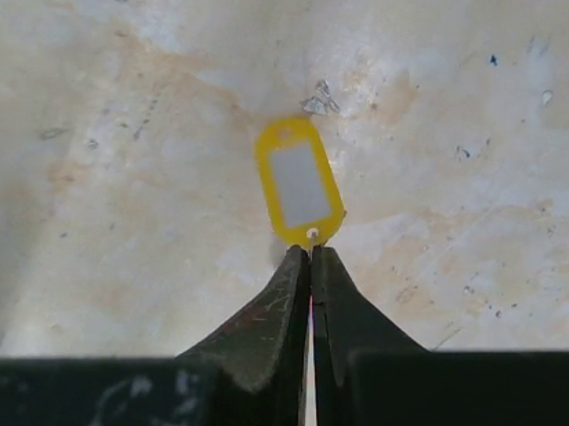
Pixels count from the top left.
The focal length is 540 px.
Prompt: Which is farther from the spot the photo was taken from, the point at column 491, row 173 or the point at column 90, row 14?
Response: The point at column 491, row 173

Prompt: Estimate how far from the lens the point at column 107, row 389 is. Give it in cm. Round it.
Response: 3 cm

Prompt: Which is closest to the camera between the point at column 319, row 0 and the point at column 253, row 220?
Response: The point at column 319, row 0

Prompt: The point at column 7, row 138 is how far from the camera in cm? Round it.
Response: 18 cm

Prompt: What's the z-distance of the point at column 168, row 69 from the camera in cm? Round it.
Response: 17 cm

Prompt: what is distance between the point at column 491, row 173 and the point at column 319, row 0
Give it in cm. Round it.
Response: 9 cm

